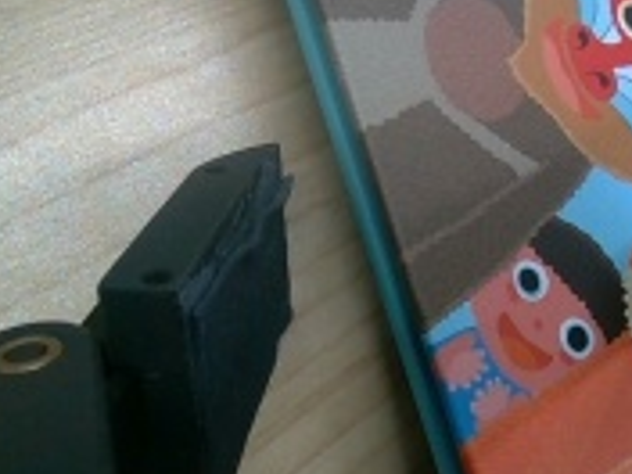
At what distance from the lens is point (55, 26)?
0.11 m

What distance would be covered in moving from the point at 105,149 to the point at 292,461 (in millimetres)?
48

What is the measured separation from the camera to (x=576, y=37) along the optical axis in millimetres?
103

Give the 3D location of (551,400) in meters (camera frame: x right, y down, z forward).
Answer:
(0.028, 0.019, 0.091)

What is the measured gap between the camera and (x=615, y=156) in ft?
0.33

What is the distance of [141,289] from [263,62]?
0.06 metres

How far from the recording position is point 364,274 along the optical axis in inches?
4.47

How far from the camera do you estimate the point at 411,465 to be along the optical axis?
0.11 metres

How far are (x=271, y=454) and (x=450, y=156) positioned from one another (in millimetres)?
45

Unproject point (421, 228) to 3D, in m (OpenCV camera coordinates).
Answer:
(0.013, -0.001, 0.092)

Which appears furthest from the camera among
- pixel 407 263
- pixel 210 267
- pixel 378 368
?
pixel 378 368

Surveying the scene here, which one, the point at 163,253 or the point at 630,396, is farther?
the point at 630,396

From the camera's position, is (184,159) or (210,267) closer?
(210,267)

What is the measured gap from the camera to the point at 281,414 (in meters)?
0.11

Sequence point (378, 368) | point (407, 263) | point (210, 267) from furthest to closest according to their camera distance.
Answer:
point (378, 368) → point (407, 263) → point (210, 267)

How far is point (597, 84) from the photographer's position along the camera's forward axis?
102 millimetres

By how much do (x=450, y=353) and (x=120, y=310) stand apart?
0.04 meters

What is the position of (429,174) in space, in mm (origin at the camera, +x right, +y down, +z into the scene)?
(14, -8, 93)

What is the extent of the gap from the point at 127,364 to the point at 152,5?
0.06 metres

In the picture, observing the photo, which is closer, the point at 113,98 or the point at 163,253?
the point at 163,253

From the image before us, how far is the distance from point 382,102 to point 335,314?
0.107 feet

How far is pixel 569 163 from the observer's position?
98 mm

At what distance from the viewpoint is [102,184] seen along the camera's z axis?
106 mm
